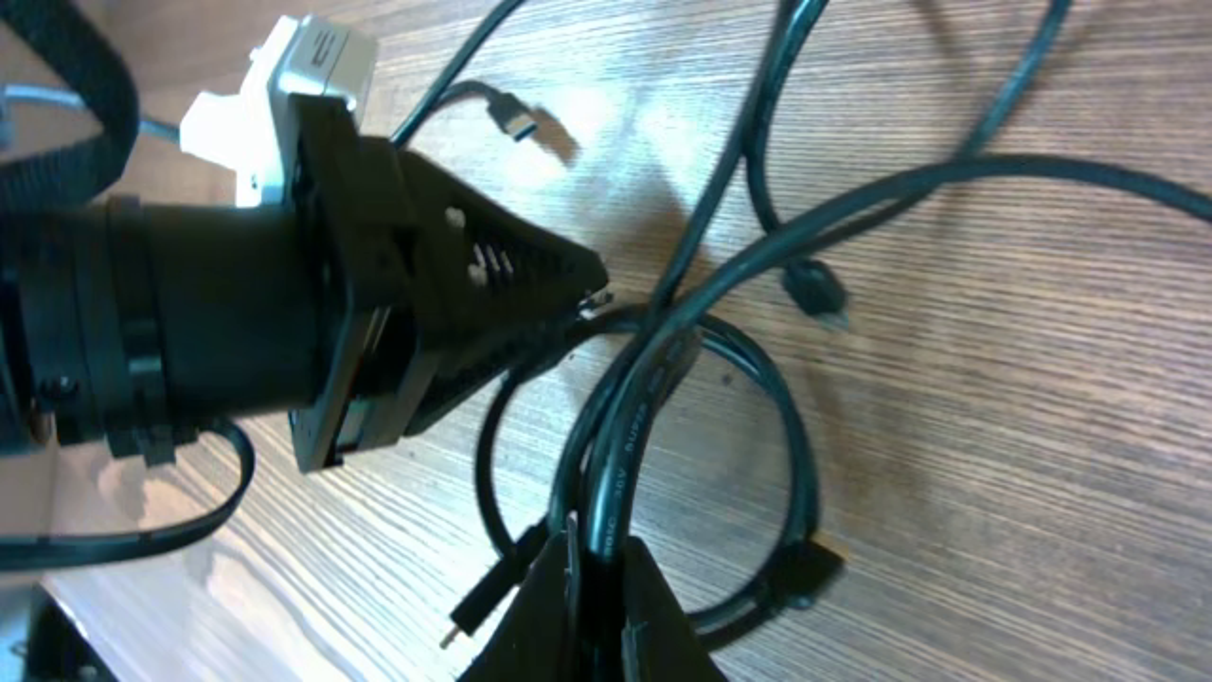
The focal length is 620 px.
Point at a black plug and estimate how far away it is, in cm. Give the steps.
Pixel: (815, 287)
Edges: (802, 310), (836, 277)
Span in pixels = sqrt((836 - 802)^2 + (310 - 277)^2) = 47 px
Real span ≈ 1.6 cm
Distance = focal length * real span / span in pixels = 620 * 1.6 / 47 = 21.1 cm
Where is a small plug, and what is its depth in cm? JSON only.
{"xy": [512, 114], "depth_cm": 30.3}
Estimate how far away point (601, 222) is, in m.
0.27
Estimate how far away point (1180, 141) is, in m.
0.17
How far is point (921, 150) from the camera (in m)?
0.20
